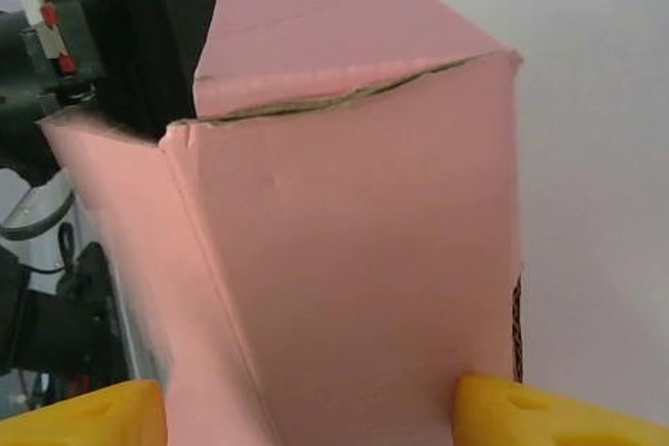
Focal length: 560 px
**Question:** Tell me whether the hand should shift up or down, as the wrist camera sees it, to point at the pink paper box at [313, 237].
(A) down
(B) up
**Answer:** B

